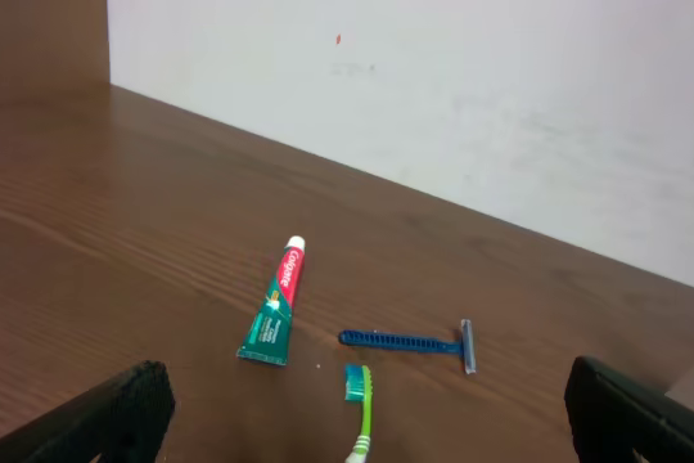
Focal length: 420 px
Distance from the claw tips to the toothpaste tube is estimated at 0.217 m.
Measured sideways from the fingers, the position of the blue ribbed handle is 0.013 m right.
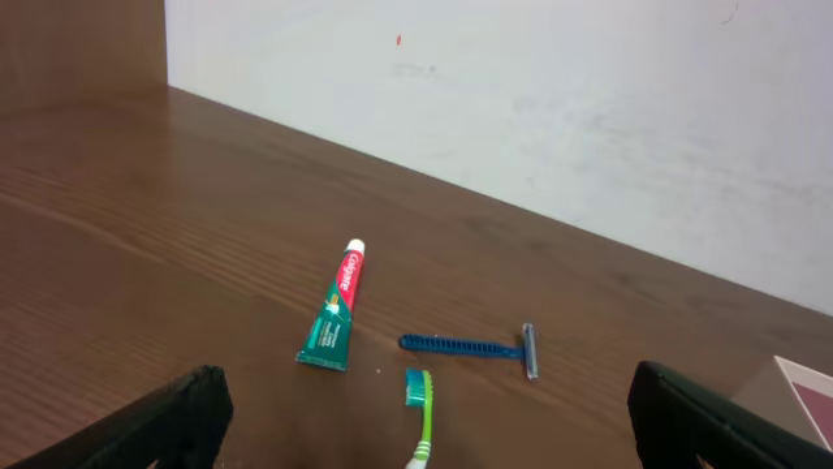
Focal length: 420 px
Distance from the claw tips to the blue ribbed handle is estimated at 0.246 m.
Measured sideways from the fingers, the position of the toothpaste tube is 0.068 m left.
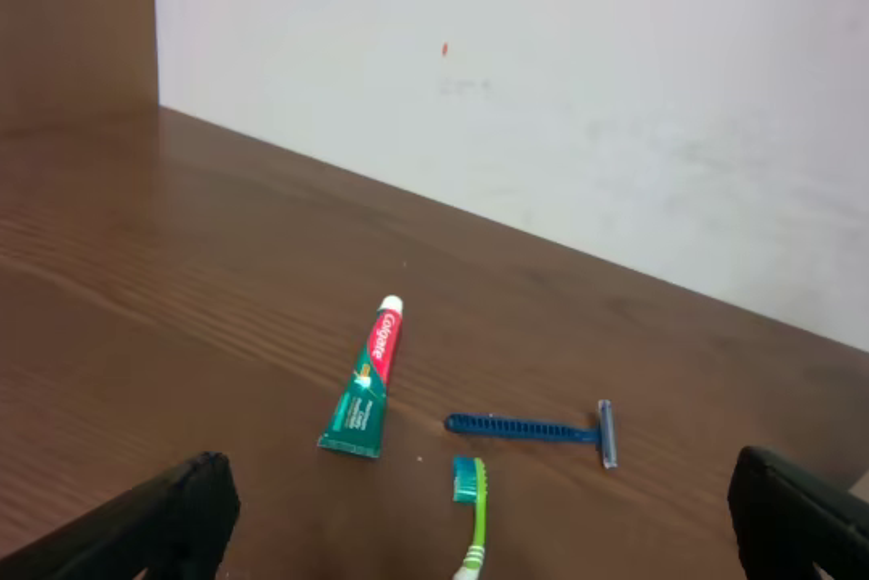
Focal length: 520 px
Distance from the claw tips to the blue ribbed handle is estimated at 0.247 m.
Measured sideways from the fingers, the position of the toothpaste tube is 0.068 m left.
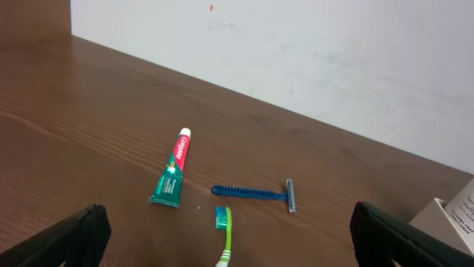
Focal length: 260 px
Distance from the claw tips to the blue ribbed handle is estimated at 0.247 m.
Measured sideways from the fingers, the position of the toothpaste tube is 0.068 m left.
